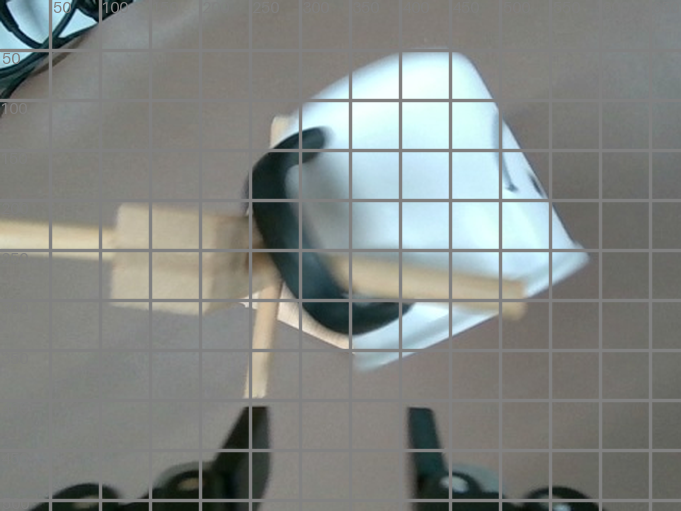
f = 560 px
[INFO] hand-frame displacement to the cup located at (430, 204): 2.9 centimeters right; 7.4 centimeters up; 1.8 centimeters forward
